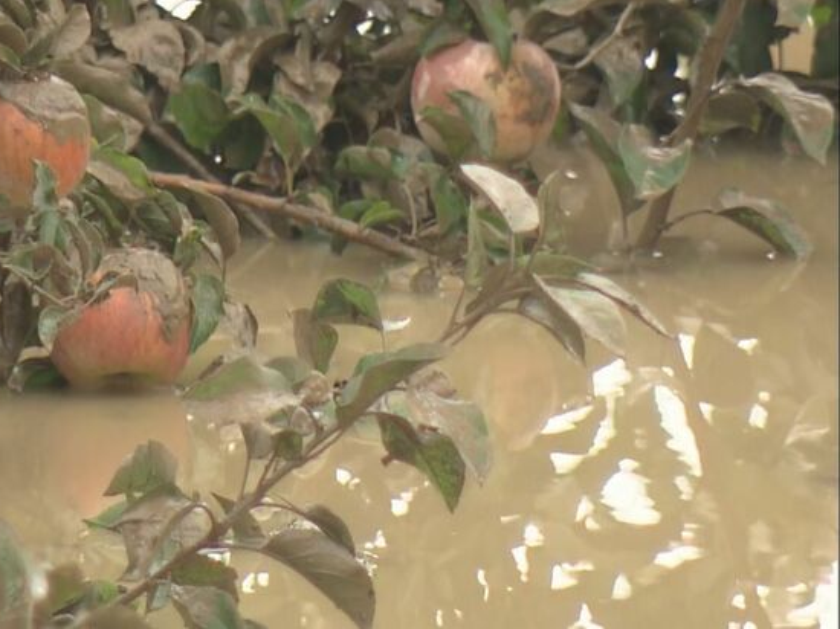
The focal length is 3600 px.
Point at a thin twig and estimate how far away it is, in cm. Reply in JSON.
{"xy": [292, 212], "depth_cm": 215.0}
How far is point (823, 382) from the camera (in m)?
1.995
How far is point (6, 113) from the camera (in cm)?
177.2
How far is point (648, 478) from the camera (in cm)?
182.5
